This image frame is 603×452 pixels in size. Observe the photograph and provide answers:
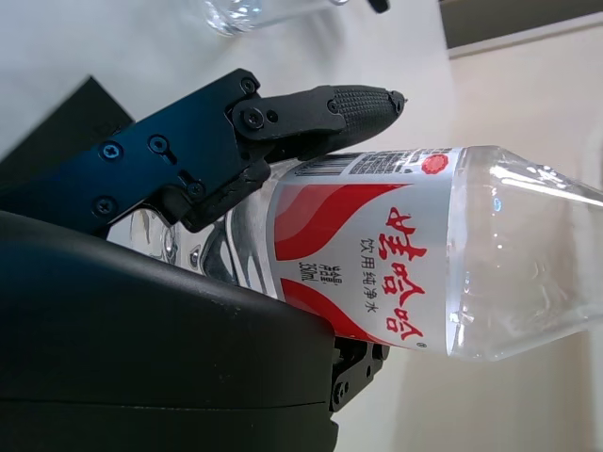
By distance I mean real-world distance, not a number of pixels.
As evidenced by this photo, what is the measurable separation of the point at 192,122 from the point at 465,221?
6.2 cm

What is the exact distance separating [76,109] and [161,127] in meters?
0.137

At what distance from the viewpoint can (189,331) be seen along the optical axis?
0.200 feet

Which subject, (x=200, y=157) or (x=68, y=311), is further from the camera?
(x=200, y=157)

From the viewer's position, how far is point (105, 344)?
0.172 feet

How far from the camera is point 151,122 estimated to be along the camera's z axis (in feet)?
0.249

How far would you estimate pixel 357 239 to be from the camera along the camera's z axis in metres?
0.084

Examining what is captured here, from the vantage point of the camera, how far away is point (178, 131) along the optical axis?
7.9 centimetres

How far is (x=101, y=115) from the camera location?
188 millimetres

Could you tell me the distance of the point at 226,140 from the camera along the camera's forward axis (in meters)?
0.084

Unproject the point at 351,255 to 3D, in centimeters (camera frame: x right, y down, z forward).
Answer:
(1.0, 0.7, 8.5)

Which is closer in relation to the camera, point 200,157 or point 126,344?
point 126,344

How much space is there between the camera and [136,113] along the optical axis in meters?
0.208

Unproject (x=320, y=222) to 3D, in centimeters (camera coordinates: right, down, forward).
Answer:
(0.3, -0.1, 8.9)

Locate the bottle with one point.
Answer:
(415, 265)

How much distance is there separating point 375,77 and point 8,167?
0.434 metres

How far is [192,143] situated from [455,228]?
5.8 centimetres
